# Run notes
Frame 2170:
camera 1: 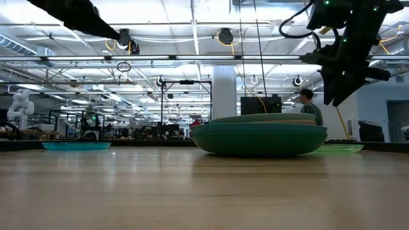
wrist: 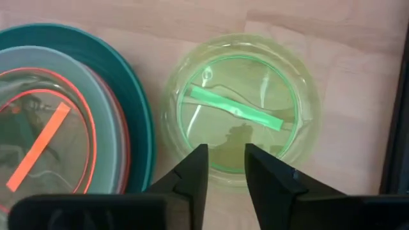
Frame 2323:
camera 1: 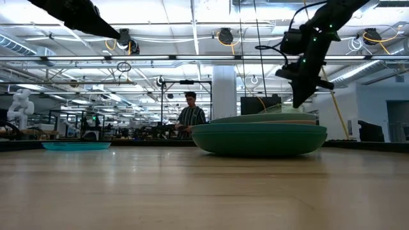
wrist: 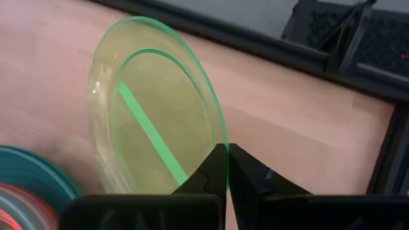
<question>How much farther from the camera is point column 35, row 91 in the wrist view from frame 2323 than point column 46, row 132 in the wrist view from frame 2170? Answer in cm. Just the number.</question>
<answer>6</answer>
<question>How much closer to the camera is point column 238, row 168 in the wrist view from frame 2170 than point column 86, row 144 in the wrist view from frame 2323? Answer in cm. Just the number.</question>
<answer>3</answer>
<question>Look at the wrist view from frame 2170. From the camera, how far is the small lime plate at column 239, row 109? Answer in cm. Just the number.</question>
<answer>22</answer>
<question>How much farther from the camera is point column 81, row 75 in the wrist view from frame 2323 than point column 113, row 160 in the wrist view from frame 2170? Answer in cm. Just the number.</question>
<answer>9</answer>
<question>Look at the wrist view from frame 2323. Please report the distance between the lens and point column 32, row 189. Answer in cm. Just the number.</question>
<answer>20</answer>
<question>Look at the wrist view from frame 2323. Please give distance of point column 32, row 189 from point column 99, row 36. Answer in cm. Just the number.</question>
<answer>18</answer>
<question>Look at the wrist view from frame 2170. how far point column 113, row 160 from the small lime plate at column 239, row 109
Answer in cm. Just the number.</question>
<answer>13</answer>
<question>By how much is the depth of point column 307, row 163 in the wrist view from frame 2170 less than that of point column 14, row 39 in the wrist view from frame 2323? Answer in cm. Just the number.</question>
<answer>6</answer>
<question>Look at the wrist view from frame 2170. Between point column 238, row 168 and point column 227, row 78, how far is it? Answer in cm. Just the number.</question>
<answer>10</answer>
